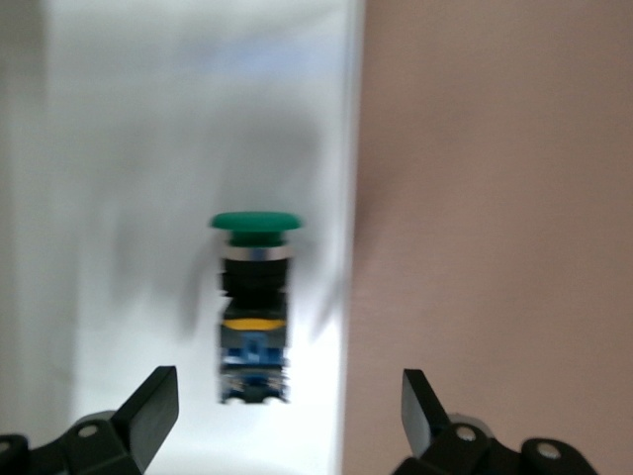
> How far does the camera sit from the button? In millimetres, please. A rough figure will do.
It's 159 mm away.
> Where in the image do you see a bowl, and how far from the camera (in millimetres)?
There isn't a bowl in this view.
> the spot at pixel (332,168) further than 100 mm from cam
Yes
